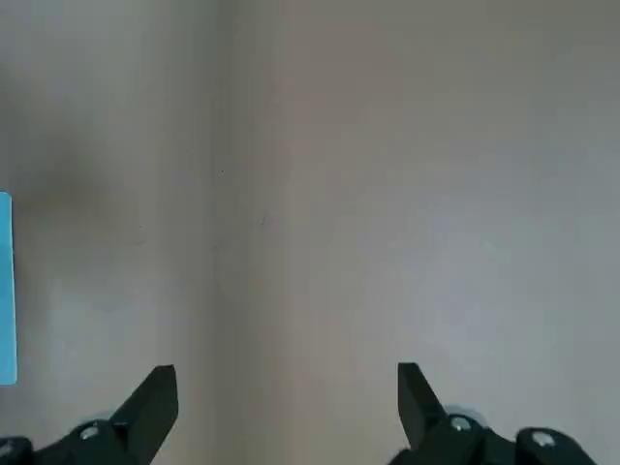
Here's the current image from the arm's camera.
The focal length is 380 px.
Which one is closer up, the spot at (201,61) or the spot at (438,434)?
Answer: The spot at (438,434)
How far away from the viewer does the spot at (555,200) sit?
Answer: 610 mm
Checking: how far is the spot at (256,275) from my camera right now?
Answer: 602 mm
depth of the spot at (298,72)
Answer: 575 mm
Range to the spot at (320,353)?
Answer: 619 mm
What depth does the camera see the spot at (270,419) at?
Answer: 625 mm
